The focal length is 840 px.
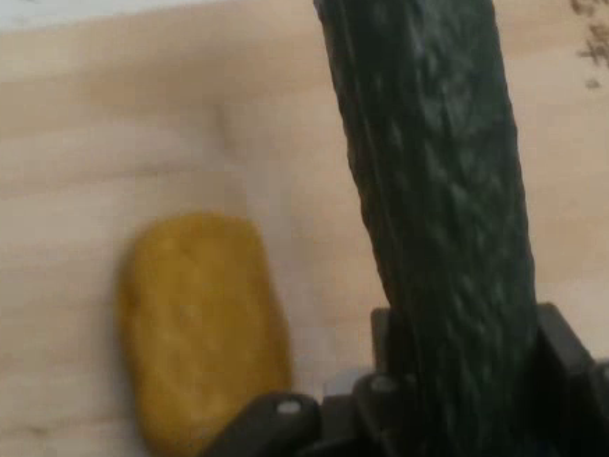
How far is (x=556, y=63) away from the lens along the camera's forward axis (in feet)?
1.156

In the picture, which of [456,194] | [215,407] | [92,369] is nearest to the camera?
[456,194]

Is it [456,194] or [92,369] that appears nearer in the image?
[456,194]

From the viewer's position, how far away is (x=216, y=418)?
0.907 feet

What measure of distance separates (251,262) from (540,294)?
0.119 metres

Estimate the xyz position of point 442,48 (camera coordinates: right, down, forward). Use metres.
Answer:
(0.024, -0.031, 0.145)

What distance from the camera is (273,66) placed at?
1.150ft

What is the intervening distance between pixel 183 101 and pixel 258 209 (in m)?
0.055

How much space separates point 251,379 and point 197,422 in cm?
2.2

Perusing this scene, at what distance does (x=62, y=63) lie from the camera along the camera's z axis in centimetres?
35.0

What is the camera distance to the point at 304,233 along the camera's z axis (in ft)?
1.115

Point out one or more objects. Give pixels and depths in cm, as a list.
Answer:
- cucumber (425,159): 14.9 cm
- board (36,159): 34.4 cm

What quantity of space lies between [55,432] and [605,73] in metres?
0.265

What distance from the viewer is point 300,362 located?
33.2 centimetres

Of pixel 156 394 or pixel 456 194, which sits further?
pixel 156 394

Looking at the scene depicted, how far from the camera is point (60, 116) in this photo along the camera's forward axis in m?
0.346

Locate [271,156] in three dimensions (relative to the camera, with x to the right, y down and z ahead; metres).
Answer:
(-0.014, -0.030, 0.345)

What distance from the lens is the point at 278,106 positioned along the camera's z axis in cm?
34.8
